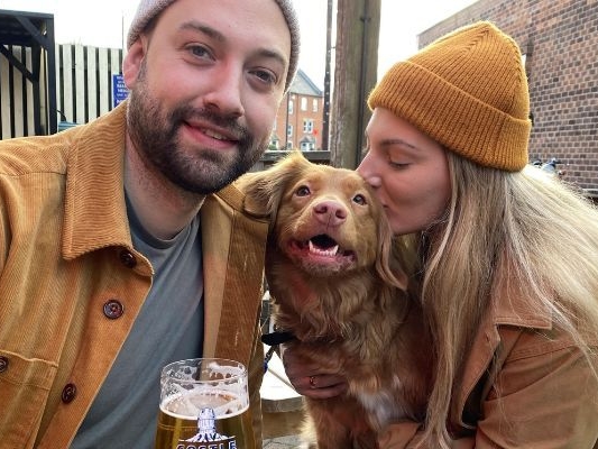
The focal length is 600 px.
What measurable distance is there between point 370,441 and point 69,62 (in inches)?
367

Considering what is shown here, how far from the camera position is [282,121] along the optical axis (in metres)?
63.5

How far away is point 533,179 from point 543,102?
350 inches

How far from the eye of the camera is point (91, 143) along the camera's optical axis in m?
1.55

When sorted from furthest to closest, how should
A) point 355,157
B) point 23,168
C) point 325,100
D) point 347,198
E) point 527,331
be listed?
1. point 325,100
2. point 355,157
3. point 347,198
4. point 527,331
5. point 23,168

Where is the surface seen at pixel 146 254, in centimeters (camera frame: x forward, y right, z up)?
(166, -42, -8)

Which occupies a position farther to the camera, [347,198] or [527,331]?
[347,198]

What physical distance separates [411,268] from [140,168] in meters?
1.12

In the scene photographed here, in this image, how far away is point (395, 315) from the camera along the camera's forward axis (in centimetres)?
226

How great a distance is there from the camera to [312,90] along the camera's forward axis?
68005 mm

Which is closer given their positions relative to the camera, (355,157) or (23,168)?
(23,168)

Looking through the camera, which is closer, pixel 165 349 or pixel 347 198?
pixel 165 349

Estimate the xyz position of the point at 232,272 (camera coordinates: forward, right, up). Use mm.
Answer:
(1800, -199, -143)

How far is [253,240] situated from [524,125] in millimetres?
971

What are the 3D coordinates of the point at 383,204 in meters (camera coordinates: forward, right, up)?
(2.15, 0.30, 0.07)

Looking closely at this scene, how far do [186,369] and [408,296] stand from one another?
1.40m

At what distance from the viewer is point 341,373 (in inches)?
87.8

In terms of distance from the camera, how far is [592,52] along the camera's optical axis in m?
8.86

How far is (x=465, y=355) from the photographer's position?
1.82 metres

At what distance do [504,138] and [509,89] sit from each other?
0.16 metres

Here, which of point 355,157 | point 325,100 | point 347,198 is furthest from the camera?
point 325,100

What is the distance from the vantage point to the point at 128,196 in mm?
1661

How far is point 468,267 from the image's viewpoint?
185 centimetres
